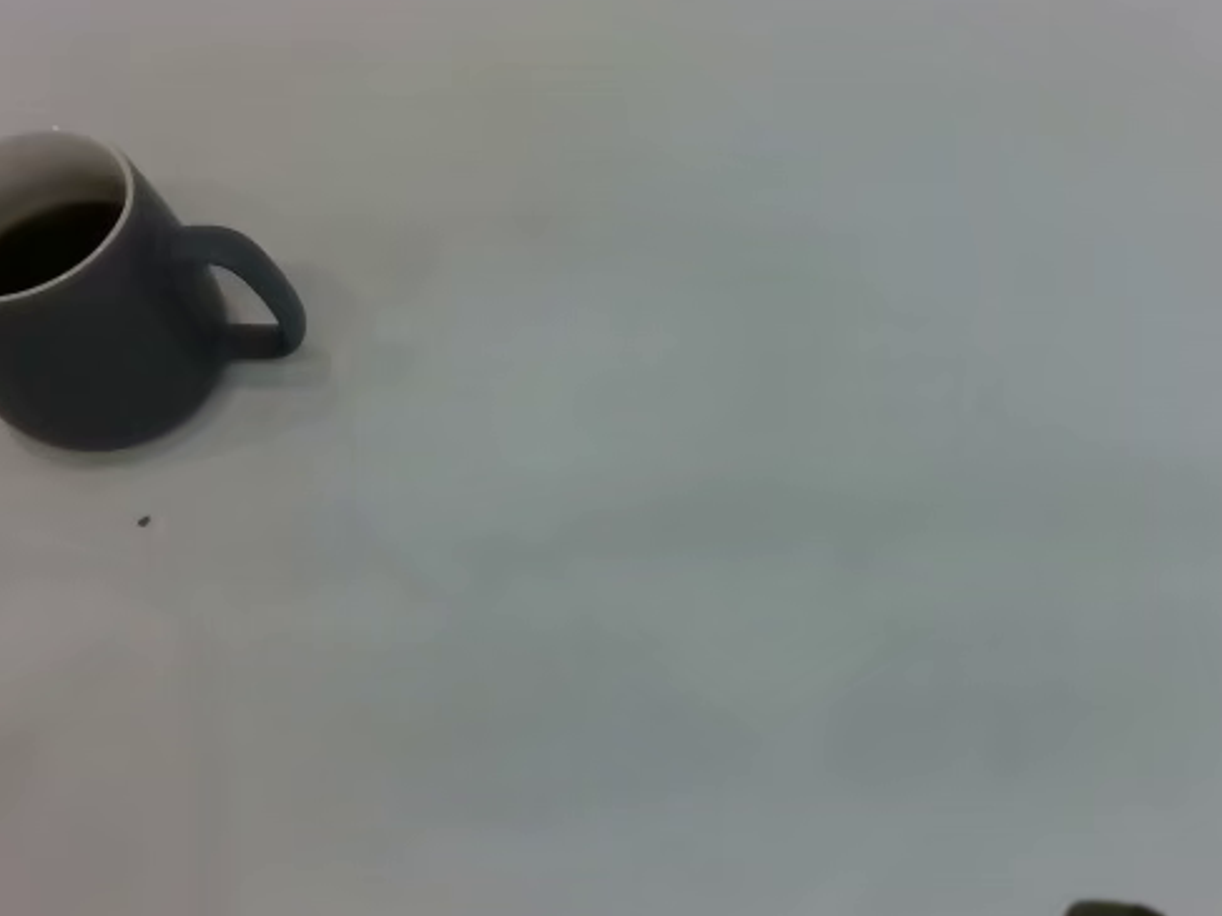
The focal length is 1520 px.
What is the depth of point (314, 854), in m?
0.495
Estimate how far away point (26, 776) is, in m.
0.512
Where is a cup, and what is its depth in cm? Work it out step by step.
Location: (84, 327)
Opposite edges: (138, 169), (138, 445)
Apparent span = 445 − 169 = 276 px
Actual span ≈ 10.4 cm
Depth = focal length × actual span ÷ apparent span = 1520 × 10.4 ÷ 276 = 57.3 cm
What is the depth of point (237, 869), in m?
0.493
